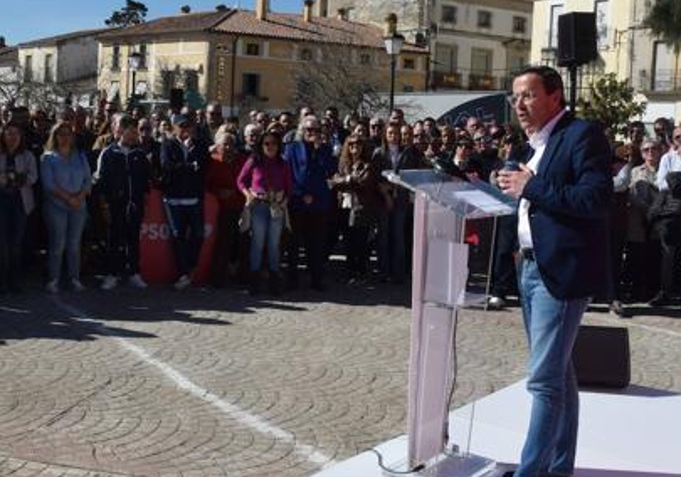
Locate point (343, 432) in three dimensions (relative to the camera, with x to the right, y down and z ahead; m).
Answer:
(0.02, 1.18, 5.64)

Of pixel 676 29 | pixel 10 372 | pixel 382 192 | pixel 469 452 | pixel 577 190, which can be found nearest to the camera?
pixel 577 190

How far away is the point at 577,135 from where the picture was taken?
4.00 metres

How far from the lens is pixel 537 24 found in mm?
52477

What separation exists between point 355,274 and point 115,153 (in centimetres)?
330

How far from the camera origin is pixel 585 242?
397cm

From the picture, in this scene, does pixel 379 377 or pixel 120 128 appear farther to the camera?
pixel 120 128

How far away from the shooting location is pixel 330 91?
48.4 metres

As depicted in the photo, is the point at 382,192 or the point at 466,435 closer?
the point at 466,435

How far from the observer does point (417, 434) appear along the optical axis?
446 cm

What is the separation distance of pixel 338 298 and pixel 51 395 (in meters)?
4.64

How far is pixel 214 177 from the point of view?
10387mm

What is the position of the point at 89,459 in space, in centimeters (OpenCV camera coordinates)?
(-137, 121, 497)

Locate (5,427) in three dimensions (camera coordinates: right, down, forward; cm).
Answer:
(-199, 113, 537)

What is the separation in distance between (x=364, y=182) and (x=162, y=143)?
242cm

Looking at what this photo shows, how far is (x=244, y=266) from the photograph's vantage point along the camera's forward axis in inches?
421

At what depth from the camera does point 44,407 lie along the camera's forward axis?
5.78 meters

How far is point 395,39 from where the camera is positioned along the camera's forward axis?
74.2 feet

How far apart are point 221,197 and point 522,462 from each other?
6818 millimetres

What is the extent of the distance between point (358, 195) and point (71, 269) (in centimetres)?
347

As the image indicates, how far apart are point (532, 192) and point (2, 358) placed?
181 inches

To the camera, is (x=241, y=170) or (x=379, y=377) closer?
(x=379, y=377)

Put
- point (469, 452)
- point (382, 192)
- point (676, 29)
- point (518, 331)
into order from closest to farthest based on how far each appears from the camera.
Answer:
point (469, 452) < point (518, 331) < point (382, 192) < point (676, 29)
